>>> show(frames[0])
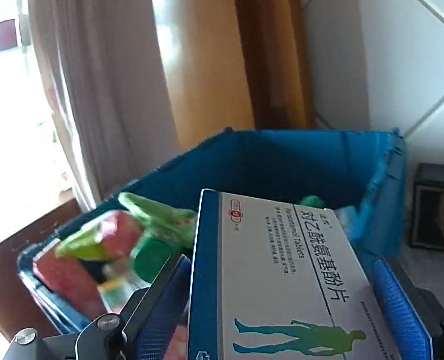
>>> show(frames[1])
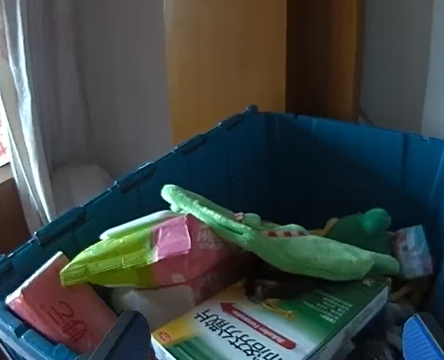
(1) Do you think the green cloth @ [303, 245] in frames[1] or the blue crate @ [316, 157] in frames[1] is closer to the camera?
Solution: the green cloth
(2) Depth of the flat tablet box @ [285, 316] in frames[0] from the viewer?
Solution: 3.5 in
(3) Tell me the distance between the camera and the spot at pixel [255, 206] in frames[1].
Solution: 26.4 in
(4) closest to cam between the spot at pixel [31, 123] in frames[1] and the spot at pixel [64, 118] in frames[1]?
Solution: the spot at pixel [31, 123] in frames[1]
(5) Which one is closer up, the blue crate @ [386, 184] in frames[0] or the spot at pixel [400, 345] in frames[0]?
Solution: the spot at pixel [400, 345] in frames[0]
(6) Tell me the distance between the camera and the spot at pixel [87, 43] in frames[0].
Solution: 46.6 in
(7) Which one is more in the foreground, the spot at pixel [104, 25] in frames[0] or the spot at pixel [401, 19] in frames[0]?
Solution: the spot at pixel [401, 19] in frames[0]
